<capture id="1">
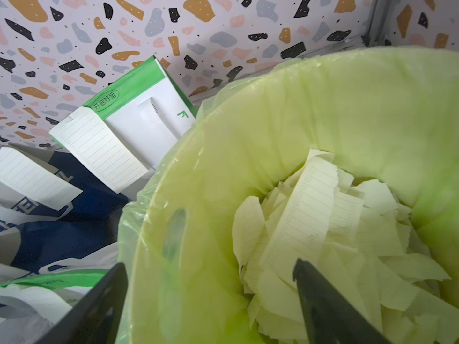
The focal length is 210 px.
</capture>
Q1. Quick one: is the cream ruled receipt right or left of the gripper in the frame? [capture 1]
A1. left

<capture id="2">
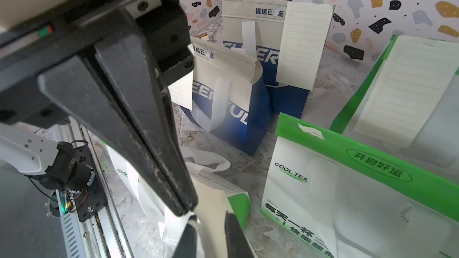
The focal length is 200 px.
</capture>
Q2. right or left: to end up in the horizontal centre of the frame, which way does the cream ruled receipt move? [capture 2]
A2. left

